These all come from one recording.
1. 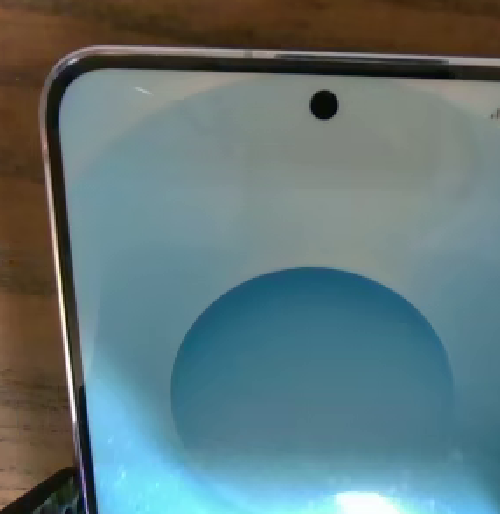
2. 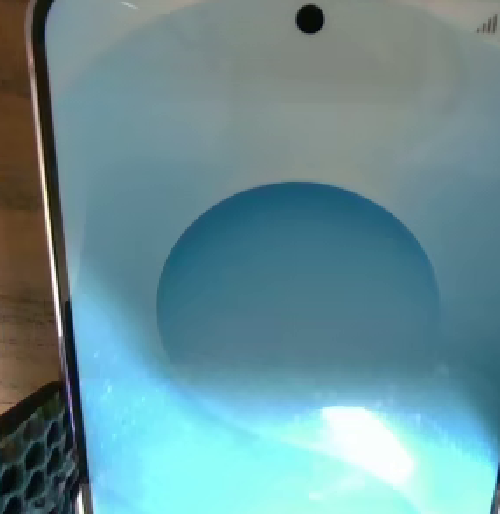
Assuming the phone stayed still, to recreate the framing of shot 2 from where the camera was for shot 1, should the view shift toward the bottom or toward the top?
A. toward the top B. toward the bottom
B.
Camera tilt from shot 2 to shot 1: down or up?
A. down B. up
B.
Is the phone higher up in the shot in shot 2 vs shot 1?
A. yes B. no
A.
